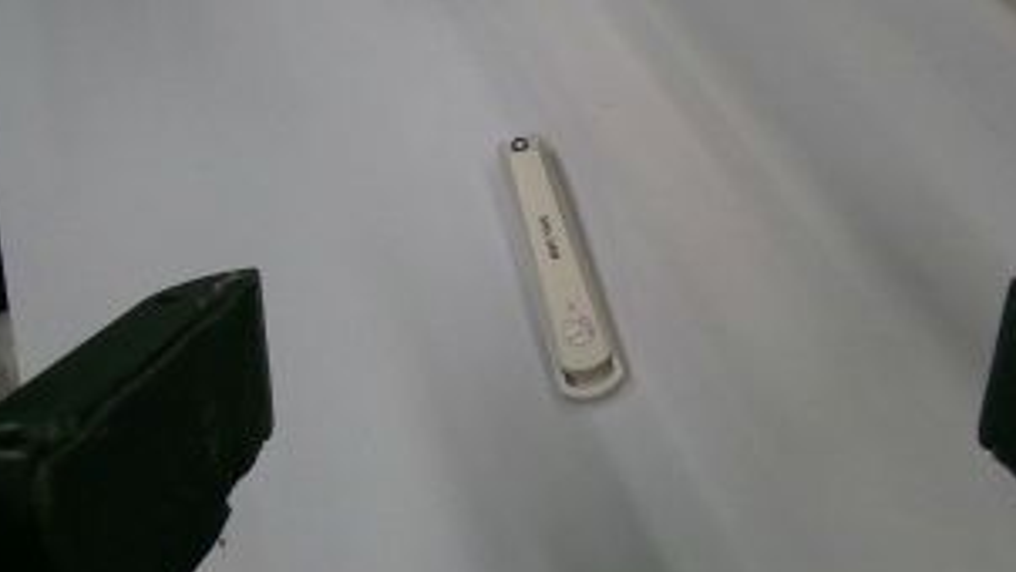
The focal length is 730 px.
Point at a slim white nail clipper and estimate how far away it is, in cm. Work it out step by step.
Location: (590, 371)
Endpoints: (520, 138), (596, 396)
Apparent size = √((596 − 520)² + (396 − 138)²) = 269 px
True size ≈ 7.0 cm
Distance = focal length × true size ÷ apparent size = 730 × 7.0 ÷ 269 = 19.0 cm
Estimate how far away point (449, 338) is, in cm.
18.3
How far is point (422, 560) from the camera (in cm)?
15.9
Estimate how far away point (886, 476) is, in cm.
15.8
